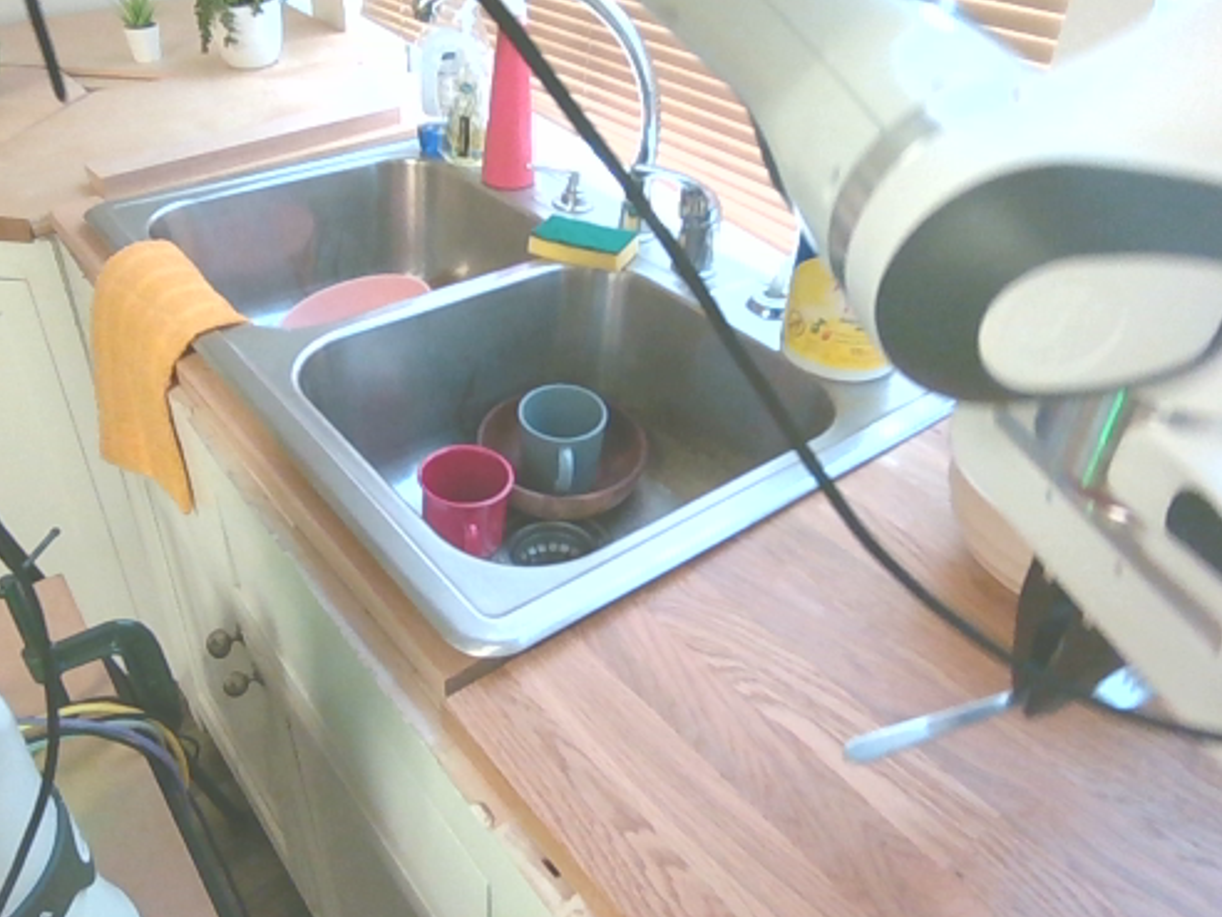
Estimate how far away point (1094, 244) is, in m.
0.267
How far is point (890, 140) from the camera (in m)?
0.313
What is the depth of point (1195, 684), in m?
0.361
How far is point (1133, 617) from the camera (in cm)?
38.8
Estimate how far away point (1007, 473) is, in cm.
45.4
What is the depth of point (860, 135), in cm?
32.9
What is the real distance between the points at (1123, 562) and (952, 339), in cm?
16.8
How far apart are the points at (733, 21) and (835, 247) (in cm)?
9.0
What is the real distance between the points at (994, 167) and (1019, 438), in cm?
20.9
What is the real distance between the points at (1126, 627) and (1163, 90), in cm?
22.1
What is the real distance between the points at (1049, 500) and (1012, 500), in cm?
2.7
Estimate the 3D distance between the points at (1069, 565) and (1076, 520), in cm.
2.2
